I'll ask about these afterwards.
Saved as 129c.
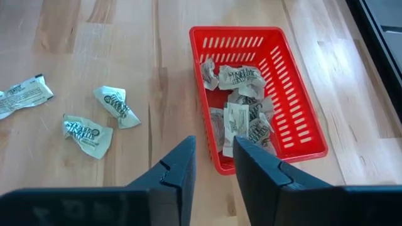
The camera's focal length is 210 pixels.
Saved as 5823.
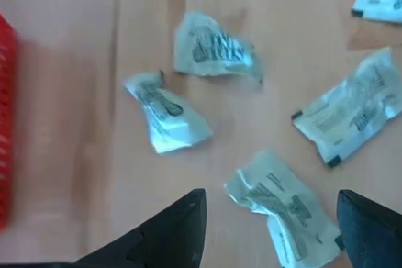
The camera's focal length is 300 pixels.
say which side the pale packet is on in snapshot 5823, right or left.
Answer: Right
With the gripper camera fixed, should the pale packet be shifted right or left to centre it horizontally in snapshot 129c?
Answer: Right
